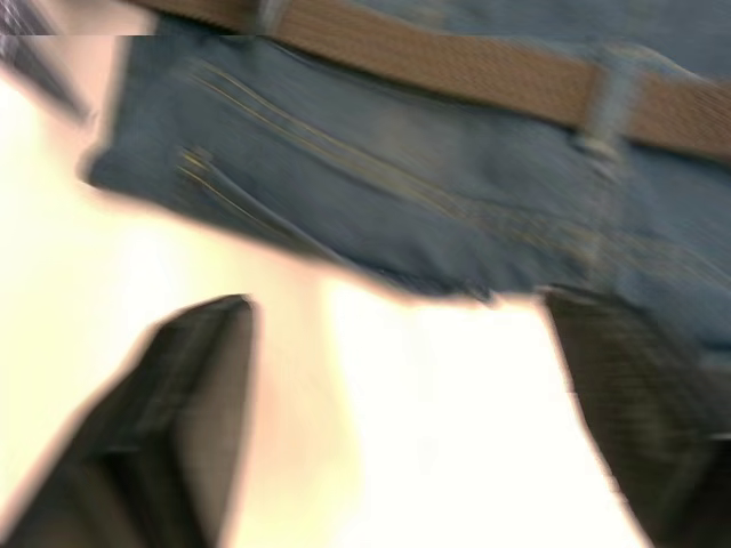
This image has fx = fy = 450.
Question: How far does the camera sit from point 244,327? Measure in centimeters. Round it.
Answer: Roughly 9 centimeters.

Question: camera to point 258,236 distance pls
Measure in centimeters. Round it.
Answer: Roughly 19 centimeters.

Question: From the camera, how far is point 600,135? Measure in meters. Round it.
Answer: The depth is 0.20 meters.

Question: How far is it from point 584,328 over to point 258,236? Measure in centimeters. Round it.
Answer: Approximately 14 centimeters.

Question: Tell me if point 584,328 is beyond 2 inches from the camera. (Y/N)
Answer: Y

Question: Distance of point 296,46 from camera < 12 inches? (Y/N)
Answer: Y

